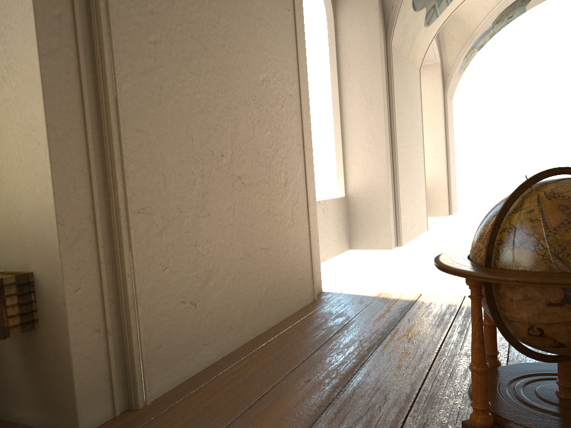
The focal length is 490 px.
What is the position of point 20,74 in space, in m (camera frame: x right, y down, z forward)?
(-1.58, -0.89, 2.95)

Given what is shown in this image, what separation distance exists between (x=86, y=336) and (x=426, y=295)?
4141 mm

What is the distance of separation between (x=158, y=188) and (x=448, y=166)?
15.3 metres

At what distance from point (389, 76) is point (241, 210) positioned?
6.71 metres

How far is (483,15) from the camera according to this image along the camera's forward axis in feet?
50.7

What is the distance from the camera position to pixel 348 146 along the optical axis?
10.3 metres

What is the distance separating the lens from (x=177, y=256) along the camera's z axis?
12.4 ft

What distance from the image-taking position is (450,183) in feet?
57.1

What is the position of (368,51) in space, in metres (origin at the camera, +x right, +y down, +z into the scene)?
(1.67, -3.45, 9.89)

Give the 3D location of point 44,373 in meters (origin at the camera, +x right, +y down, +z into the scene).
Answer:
(-1.52, 0.95, 3.12)

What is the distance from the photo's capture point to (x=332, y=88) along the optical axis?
33.5 feet

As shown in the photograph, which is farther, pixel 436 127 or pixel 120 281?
pixel 436 127

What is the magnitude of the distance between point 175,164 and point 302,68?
10.1 ft

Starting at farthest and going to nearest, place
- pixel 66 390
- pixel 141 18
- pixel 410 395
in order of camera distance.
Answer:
pixel 141 18 > pixel 410 395 > pixel 66 390

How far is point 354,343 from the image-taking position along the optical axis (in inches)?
175

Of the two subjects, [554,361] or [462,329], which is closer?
[554,361]

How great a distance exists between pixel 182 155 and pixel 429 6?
375 inches

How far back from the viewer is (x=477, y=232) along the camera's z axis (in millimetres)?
2639

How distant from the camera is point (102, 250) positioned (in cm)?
323

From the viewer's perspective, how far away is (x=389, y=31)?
1004 cm

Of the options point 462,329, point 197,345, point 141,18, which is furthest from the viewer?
point 462,329

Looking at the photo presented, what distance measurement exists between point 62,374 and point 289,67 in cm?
407

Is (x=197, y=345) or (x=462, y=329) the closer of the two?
(x=197, y=345)
